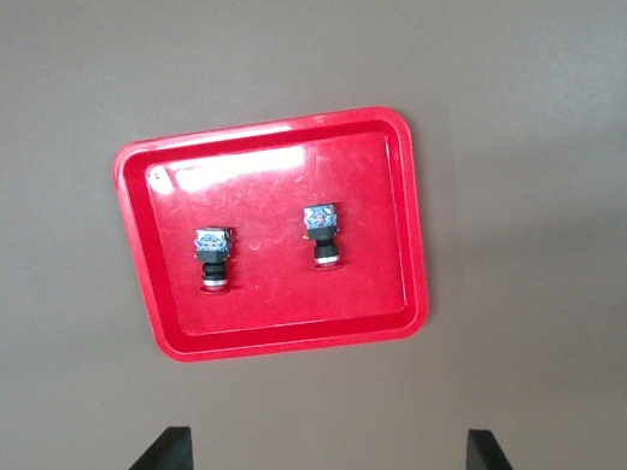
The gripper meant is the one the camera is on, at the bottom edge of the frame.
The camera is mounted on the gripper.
how far sideways is the red tray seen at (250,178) from the tool tip
(Unit: centimetres)
Answer: Left: 12 centimeters.
What's the vertical misalignment between the gripper heading and the red tray, seen in the wrist cam, in centimetres?
Answer: Up: 15 centimeters.
please estimate depth for the red tray
(Unit: centimetres)
Answer: About 54 centimeters.
